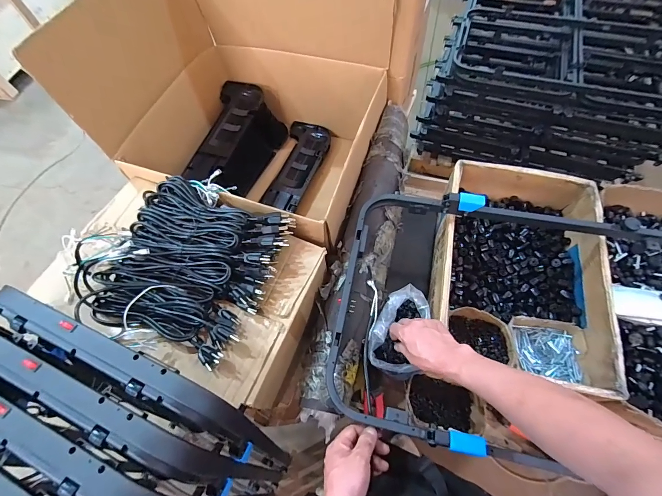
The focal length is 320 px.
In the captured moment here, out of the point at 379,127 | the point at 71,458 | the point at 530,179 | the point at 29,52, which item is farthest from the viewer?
the point at 379,127

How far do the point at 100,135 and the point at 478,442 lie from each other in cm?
99.0

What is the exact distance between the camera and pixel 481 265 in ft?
2.747

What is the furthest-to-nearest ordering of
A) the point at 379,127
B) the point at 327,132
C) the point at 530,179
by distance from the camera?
the point at 327,132, the point at 379,127, the point at 530,179

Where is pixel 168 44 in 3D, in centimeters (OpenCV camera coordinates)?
(-44.3, -55.3, 86.3)

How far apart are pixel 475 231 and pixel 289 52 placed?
763 mm

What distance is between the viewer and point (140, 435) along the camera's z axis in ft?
1.357

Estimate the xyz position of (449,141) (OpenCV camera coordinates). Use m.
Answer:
(0.671, -0.601, 1.805)

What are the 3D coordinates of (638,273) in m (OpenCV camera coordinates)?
(0.801, 0.066, 0.835)

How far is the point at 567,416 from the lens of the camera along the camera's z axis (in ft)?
1.277

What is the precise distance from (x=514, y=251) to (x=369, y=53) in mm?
676

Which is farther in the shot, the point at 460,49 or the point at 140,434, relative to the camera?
the point at 460,49

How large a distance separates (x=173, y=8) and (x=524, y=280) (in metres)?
1.162

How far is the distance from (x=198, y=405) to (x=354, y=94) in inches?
36.22

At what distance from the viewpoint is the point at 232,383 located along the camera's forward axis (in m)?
0.561

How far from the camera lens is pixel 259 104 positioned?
1010mm

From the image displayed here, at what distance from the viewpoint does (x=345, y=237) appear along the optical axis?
767 mm

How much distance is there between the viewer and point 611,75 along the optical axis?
206.8cm

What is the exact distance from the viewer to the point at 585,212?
2.651ft

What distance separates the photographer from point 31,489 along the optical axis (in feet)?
1.286

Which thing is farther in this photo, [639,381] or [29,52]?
[639,381]

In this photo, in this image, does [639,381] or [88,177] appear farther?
[88,177]

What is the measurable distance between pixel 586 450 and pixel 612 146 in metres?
2.010
